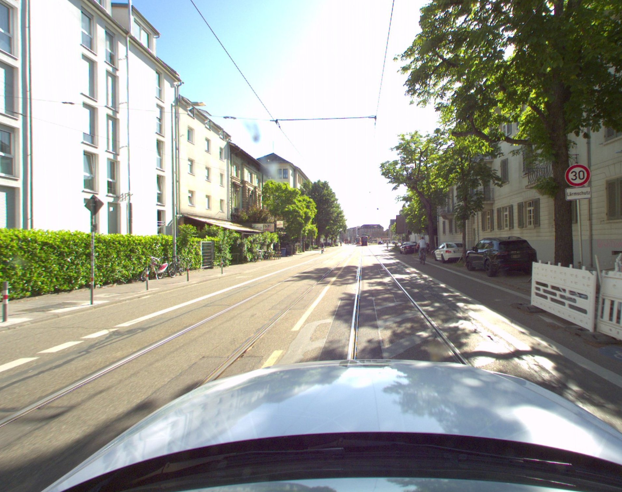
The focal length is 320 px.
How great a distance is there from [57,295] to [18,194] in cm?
840

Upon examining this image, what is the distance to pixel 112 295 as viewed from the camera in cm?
1134

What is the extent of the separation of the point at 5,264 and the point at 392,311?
10611 mm

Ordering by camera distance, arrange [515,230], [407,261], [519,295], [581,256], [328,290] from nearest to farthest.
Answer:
1. [519,295]
2. [328,290]
3. [581,256]
4. [515,230]
5. [407,261]

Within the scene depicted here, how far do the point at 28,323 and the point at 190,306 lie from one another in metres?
3.06

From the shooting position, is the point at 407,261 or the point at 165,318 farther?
the point at 407,261

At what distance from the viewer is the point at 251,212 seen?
38.7m

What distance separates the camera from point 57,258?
11.5 m

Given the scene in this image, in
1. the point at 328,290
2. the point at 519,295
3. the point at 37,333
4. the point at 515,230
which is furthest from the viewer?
the point at 515,230

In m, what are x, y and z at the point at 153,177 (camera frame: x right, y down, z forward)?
(-11.48, -5.08, 25.86)

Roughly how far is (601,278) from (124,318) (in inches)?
366

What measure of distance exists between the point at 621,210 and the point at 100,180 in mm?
26813

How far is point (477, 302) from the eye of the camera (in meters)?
7.26

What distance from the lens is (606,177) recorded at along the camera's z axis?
38.2 feet

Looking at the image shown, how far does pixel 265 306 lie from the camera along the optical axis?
26.5 feet

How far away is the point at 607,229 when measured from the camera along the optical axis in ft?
38.3

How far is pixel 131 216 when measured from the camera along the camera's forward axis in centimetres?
2354

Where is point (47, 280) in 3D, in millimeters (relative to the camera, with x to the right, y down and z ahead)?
(-7947, 1036, 11256)

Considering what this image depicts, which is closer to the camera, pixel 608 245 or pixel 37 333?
pixel 37 333

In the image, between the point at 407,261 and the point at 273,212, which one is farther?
the point at 273,212

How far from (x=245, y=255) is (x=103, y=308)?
59.4ft

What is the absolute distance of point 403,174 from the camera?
24057 millimetres

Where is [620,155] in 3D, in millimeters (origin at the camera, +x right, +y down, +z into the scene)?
(12379, -3556, 10849)
